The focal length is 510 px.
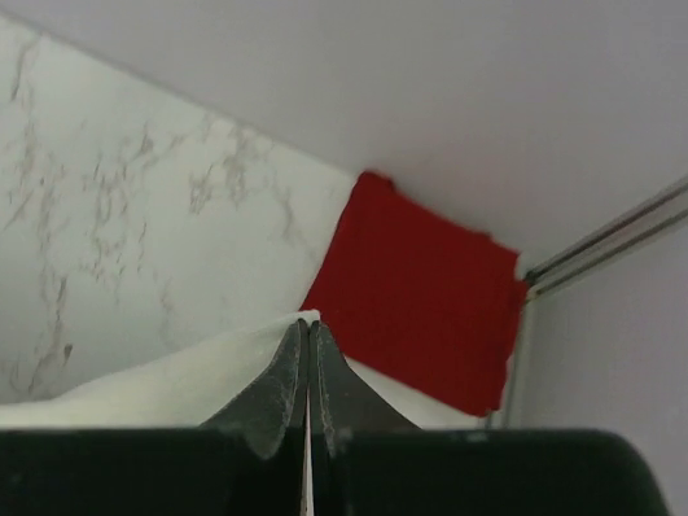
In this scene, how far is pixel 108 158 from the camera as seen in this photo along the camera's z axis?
1.741ft

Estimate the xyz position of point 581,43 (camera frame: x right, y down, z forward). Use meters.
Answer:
(0.187, -0.169, 0.411)

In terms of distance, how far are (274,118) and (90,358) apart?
1.062ft

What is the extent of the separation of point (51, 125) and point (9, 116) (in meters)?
0.042

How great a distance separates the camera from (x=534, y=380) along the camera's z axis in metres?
0.599

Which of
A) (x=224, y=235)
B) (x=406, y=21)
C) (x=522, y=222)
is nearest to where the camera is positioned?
(x=406, y=21)

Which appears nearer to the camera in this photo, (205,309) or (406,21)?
(406,21)

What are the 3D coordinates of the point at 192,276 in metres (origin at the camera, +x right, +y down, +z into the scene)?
(-0.154, 0.019, 0.507)

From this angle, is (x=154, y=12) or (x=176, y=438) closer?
(x=176, y=438)

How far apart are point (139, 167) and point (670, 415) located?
21.63 inches

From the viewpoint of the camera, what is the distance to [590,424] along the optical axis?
0.498m

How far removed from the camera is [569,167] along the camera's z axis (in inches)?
20.31

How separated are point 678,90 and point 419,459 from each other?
0.489 m

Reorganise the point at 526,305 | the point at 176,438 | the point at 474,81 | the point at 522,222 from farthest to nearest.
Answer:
1. the point at 526,305
2. the point at 522,222
3. the point at 474,81
4. the point at 176,438

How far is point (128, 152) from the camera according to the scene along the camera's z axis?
542mm

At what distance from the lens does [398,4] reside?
42.7 cm

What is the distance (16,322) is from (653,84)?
22.79 inches

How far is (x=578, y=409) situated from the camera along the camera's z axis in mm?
521

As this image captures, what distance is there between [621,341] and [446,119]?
0.911ft

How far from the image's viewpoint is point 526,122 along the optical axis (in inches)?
19.17

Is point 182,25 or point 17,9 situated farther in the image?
point 17,9

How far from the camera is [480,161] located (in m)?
0.544

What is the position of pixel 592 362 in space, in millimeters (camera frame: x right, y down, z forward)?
(256, 108, 531)
